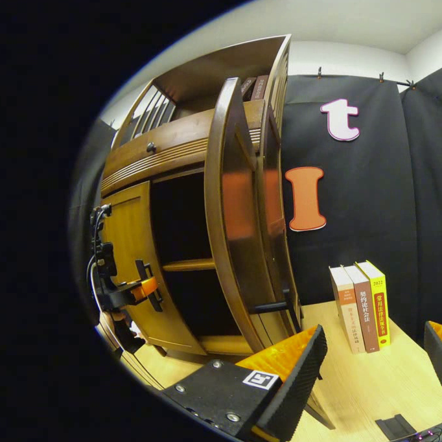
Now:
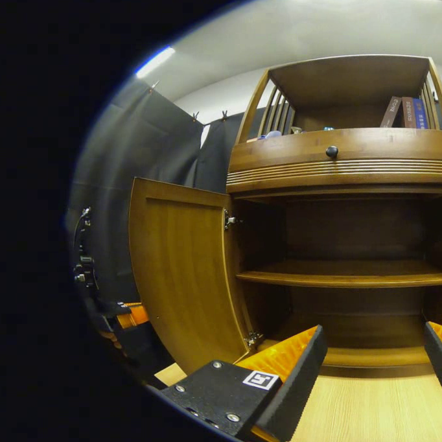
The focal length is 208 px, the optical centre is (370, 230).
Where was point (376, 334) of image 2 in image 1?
hidden
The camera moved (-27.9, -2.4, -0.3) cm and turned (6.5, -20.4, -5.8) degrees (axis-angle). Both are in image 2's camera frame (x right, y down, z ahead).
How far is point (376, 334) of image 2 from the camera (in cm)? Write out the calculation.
In image 1: hidden, so can't triangulate
Depth by eye ~ 70.6 cm
